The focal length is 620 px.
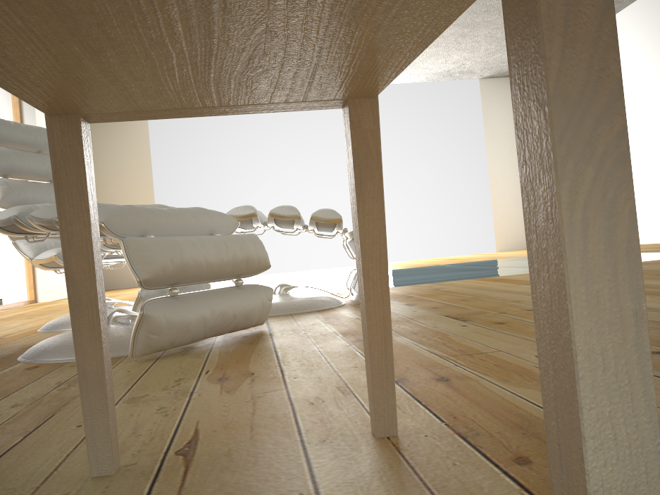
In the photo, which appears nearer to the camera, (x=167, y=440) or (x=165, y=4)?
(x=165, y=4)

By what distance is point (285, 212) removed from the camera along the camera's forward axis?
237cm

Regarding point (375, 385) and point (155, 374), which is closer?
point (375, 385)

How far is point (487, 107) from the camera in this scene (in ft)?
28.6

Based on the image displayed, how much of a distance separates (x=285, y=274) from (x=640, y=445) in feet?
23.3

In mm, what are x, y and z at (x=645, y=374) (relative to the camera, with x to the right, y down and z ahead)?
(150, 61, 298)

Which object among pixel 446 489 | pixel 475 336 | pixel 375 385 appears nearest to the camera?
pixel 446 489

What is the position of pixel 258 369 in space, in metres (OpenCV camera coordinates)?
(-0.14, 0.24, 1.26)

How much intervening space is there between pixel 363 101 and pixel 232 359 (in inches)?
34.3

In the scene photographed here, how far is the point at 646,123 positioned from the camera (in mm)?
6225

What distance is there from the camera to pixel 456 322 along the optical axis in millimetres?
1692

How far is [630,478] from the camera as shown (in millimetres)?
295

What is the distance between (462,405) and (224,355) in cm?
77

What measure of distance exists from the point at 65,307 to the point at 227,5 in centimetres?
455

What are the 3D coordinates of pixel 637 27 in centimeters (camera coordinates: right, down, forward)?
(309, -222, 622)

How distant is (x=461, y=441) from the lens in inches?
27.1

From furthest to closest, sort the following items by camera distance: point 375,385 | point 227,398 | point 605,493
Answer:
point 227,398
point 375,385
point 605,493

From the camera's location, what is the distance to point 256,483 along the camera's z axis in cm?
62

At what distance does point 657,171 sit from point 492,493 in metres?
6.47

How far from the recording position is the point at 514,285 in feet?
8.95

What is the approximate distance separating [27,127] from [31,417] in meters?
2.31

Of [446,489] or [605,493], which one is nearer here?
[605,493]

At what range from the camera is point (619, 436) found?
29 cm
